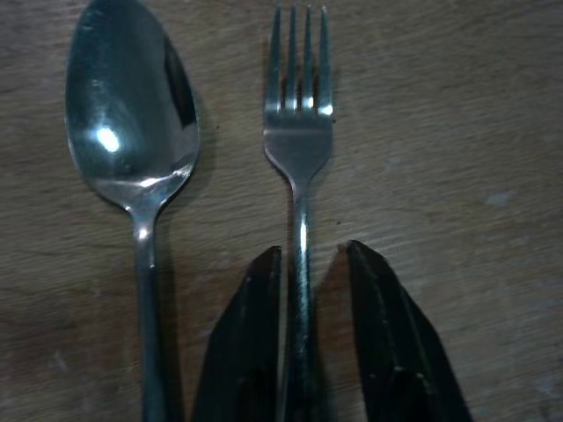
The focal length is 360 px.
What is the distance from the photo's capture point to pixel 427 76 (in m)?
0.123

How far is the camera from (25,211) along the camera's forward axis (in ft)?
0.346

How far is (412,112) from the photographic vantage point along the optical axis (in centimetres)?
12.1

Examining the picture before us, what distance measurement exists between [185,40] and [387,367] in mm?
112

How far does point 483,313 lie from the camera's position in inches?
4.36

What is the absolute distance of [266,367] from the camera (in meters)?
0.069

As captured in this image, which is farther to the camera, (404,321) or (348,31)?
(348,31)

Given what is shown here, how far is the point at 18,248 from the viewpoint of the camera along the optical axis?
10.4 centimetres

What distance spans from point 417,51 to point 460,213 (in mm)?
57

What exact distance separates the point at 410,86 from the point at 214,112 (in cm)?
6.6

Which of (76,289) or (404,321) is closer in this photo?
(404,321)

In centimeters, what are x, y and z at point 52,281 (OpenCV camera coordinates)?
(-6.8, 2.1, 10.3)

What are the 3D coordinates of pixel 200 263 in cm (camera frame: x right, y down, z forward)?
(-2.6, 1.6, 10.7)

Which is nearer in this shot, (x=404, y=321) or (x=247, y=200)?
(x=404, y=321)

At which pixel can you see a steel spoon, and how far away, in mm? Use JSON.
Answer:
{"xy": [132, 113], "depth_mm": 103}

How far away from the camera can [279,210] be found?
112mm

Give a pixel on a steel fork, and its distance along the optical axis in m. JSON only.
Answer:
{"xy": [299, 132], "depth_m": 0.113}

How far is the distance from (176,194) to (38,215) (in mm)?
41

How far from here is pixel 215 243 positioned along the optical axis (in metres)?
0.109
